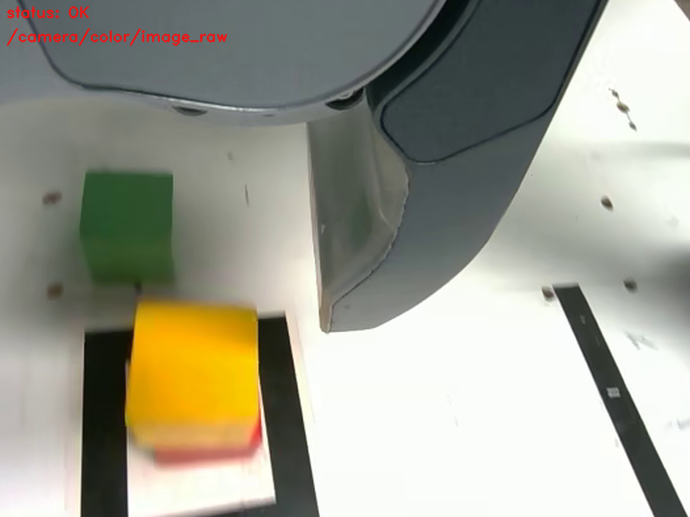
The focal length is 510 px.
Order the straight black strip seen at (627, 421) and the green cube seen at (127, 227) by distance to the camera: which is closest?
The green cube.
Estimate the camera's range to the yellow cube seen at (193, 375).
16.0 centimetres.
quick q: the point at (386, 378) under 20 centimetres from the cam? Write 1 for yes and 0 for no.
0
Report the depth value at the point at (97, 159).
28.8 centimetres.
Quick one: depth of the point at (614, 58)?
47.7 centimetres.
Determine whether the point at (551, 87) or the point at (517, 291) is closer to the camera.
The point at (551, 87).
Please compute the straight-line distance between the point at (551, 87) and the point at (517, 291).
25.8 centimetres.
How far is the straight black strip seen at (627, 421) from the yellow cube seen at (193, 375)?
24.5 centimetres.
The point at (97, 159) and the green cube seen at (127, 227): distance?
8.7 centimetres.
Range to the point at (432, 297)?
29.5 centimetres.
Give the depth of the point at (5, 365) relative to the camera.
22.0 centimetres.
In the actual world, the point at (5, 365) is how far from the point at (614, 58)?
52.4 centimetres.
